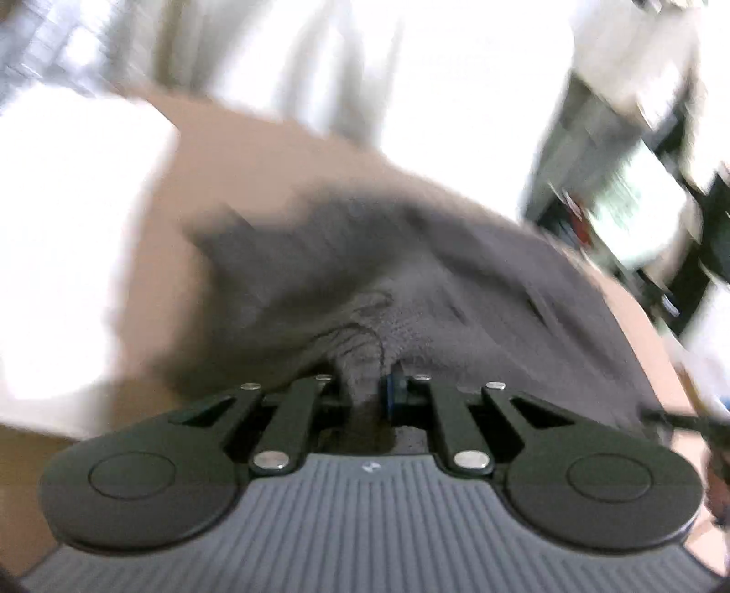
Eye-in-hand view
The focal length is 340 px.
- What's the z-distance of the spot at <626, 235> from the camera, in centimeters?
- 103.9 centimetres
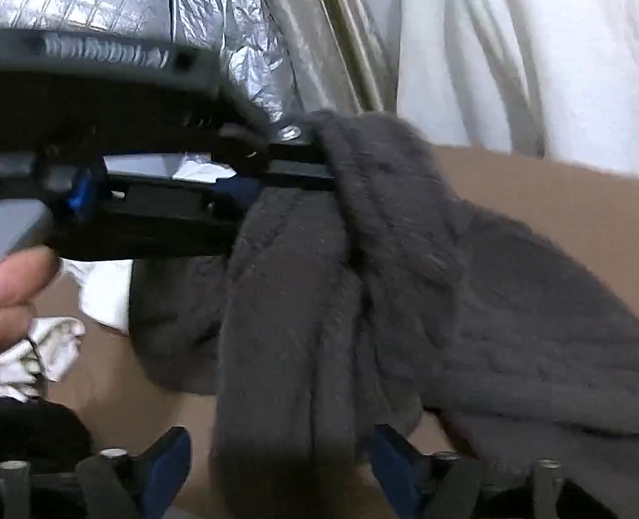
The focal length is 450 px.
- What's the z-distance of the spot at <256, 73> from the camera, in centimeters?
- 113.3 centimetres
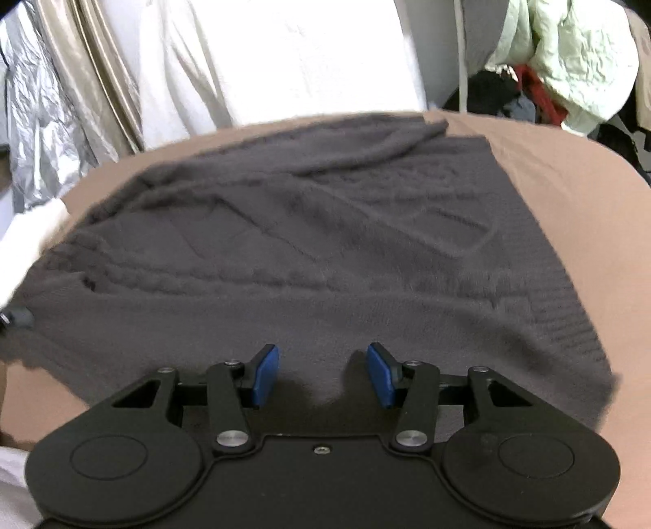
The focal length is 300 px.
- What's the z-distance of the spot at <269, 492> from the camera, in centimeters?
- 4.2 centimetres
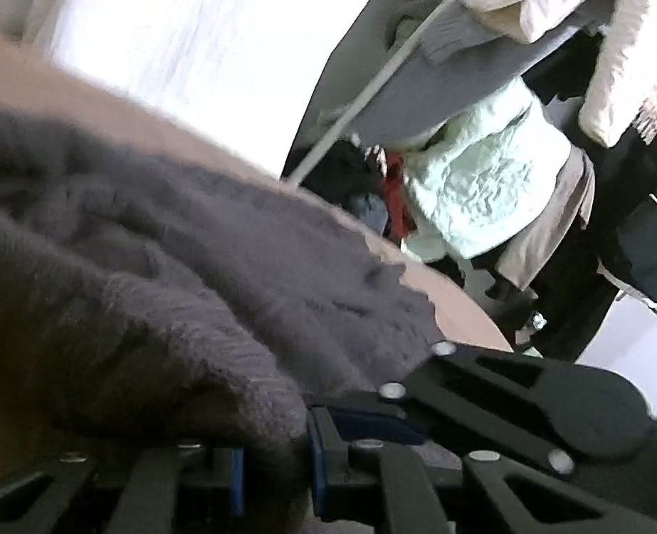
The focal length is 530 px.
- What's the z-distance of the spot at <593, 212> from the camera, in centimeters?
- 144.2 centimetres
